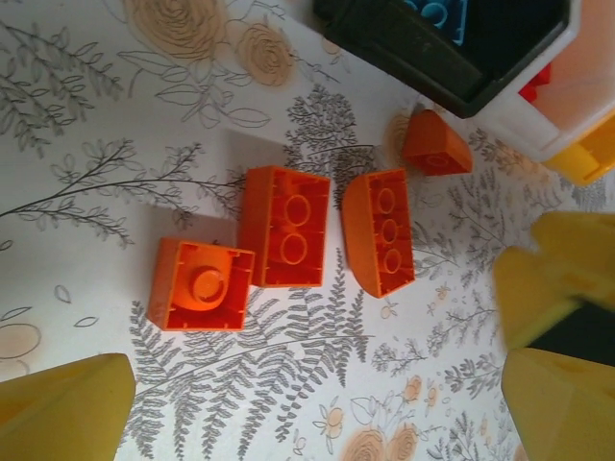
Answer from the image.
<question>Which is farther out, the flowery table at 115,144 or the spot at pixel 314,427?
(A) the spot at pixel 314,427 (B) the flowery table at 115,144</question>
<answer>(A)</answer>
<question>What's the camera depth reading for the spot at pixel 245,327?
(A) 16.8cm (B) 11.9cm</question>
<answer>(A)</answer>
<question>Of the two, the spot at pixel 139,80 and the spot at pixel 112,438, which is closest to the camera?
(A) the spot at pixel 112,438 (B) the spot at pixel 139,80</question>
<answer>(A)</answer>
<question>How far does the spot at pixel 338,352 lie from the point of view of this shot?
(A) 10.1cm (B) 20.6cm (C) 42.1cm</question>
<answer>(B)</answer>
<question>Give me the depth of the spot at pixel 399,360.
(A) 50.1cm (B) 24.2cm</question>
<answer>(B)</answer>
